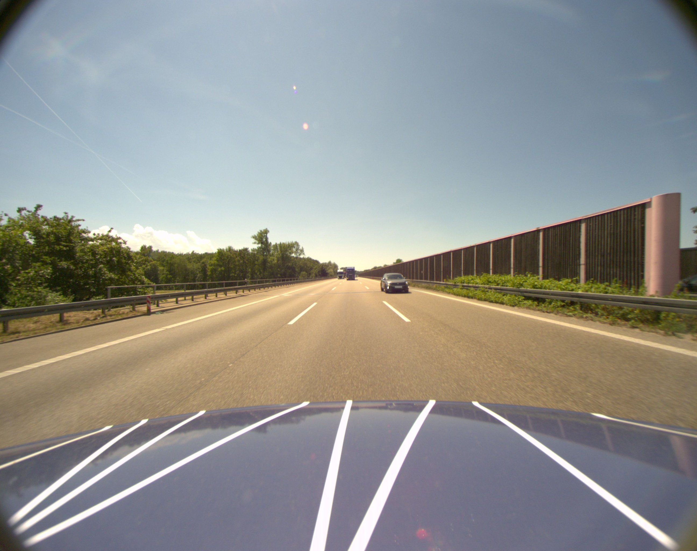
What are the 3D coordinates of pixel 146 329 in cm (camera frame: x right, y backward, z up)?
(-670, -808, -170)

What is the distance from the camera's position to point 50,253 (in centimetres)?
1246

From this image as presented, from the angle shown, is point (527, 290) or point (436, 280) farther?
point (436, 280)

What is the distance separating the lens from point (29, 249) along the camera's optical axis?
1093 cm

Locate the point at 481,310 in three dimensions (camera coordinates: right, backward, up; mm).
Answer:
(5430, -10081, -1326)

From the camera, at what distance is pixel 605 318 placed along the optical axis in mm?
7015

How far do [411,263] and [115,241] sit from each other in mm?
31064

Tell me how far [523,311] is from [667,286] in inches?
137

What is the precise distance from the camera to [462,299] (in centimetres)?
1398

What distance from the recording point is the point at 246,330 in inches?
300

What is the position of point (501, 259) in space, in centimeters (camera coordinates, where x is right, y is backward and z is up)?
(881, -1421, 109)

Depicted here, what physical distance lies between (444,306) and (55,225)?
749 inches

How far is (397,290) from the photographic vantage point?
22830 mm

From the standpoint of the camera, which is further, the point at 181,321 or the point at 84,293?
the point at 84,293

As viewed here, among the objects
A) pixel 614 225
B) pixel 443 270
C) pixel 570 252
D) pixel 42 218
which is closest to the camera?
pixel 614 225

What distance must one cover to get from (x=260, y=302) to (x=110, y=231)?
469 inches

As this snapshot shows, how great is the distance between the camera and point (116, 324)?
9.02m

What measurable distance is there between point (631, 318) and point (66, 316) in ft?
54.3

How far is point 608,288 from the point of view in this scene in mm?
7254

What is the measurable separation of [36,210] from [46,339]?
12194mm

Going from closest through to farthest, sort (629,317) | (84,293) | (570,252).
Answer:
1. (629,317)
2. (570,252)
3. (84,293)

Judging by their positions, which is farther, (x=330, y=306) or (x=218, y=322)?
(x=330, y=306)

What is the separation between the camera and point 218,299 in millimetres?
16918
